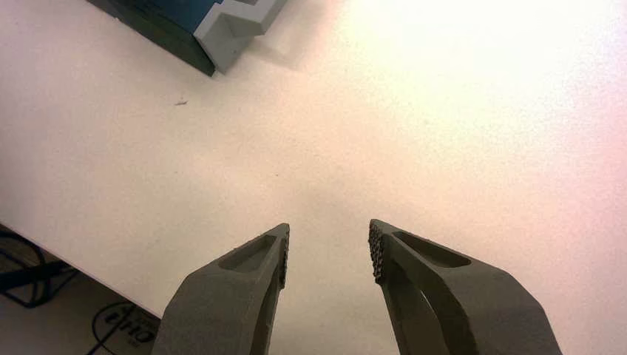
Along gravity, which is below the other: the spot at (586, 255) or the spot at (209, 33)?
the spot at (586, 255)

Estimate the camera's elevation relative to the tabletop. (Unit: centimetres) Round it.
35 centimetres

